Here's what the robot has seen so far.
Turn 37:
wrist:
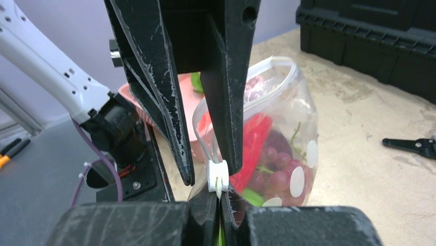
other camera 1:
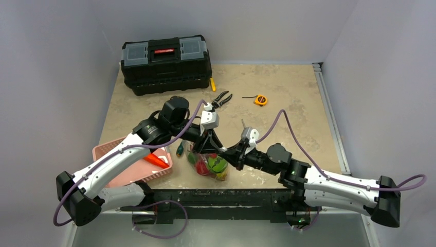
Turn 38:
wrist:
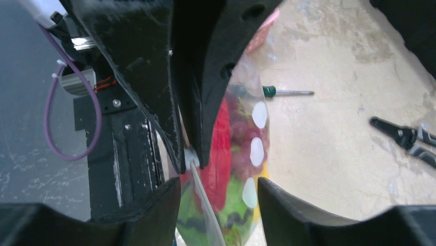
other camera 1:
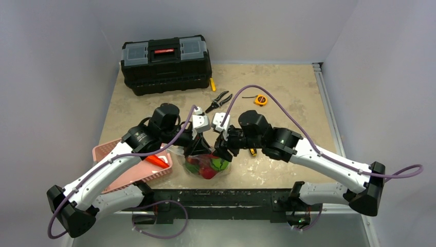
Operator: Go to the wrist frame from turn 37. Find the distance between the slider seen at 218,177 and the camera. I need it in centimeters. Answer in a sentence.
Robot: The depth of the slider seen at 218,177 is 11.1 centimeters.
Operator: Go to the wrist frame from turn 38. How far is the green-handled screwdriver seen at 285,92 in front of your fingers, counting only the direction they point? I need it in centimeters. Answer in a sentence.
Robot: For the fingertips to be even with the green-handled screwdriver seen at 285,92, the arm must advance 26.3 centimeters.
